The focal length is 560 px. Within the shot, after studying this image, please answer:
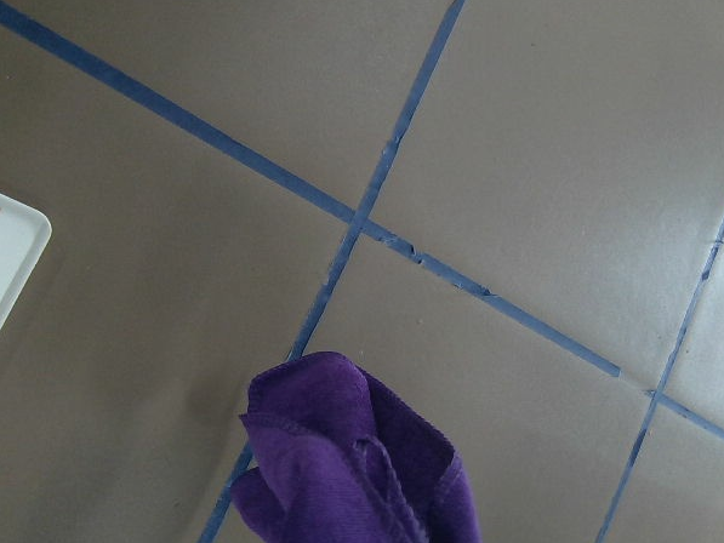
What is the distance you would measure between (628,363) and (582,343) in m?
0.074

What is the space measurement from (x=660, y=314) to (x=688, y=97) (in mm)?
211

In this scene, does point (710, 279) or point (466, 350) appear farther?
point (710, 279)

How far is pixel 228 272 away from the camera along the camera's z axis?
336mm

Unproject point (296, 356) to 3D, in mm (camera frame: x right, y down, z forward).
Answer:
(-42, 55, 365)

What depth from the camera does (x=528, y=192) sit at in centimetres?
44.6

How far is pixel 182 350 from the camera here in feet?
1.081

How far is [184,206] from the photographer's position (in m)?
0.319

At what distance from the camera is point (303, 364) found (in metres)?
0.305

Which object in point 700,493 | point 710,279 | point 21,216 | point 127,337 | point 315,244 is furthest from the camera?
point 700,493

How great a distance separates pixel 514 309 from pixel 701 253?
10.26 inches

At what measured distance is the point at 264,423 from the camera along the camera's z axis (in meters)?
0.286

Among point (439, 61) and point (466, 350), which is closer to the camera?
point (439, 61)

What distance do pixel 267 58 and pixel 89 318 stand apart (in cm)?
17.7

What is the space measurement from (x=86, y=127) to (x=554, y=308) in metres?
0.376

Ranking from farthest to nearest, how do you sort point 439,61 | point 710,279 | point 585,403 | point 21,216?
point 710,279 > point 585,403 > point 439,61 > point 21,216

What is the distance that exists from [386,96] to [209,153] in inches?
4.90

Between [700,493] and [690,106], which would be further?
[700,493]

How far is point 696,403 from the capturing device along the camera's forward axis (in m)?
0.612

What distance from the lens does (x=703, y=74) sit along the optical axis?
540 mm

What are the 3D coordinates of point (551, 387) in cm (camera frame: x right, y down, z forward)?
(16.5, 10.1, 49.2)

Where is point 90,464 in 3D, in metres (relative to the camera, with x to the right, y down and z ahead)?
(-0.150, 0.107, 0.313)

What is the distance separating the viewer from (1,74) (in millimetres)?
269
